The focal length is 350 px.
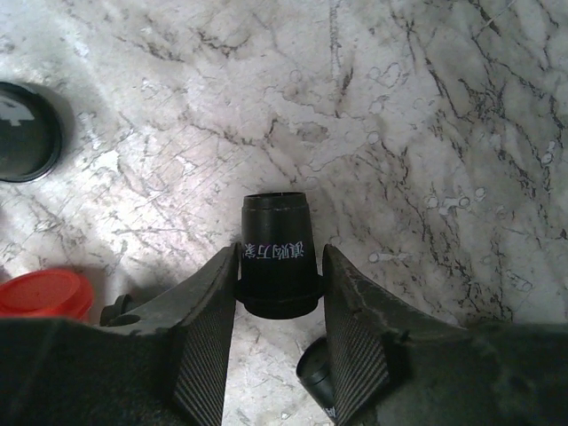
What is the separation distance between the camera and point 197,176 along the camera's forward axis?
0.14m

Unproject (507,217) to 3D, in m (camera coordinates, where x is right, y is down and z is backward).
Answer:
(0.102, 0.001, -0.160)

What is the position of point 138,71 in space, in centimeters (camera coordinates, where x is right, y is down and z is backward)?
(-5.5, -5.3, -12.8)

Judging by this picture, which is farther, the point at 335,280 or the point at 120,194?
the point at 120,194

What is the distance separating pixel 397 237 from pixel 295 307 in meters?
0.06

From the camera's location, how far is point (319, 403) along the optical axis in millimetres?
155

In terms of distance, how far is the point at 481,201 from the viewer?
0.16 meters

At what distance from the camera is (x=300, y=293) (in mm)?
124

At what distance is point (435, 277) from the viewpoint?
16.6 cm

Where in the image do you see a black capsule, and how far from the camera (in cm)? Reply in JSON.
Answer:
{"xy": [277, 257], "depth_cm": 12.2}

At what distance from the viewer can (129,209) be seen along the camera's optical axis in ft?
0.47

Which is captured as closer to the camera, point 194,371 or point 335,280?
point 194,371

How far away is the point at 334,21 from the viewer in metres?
0.13

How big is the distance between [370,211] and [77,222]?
0.407ft

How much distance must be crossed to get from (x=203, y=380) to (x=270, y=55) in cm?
11.1

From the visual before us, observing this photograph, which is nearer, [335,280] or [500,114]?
[335,280]

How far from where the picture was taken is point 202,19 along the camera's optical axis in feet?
0.41

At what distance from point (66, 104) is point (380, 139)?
123 mm
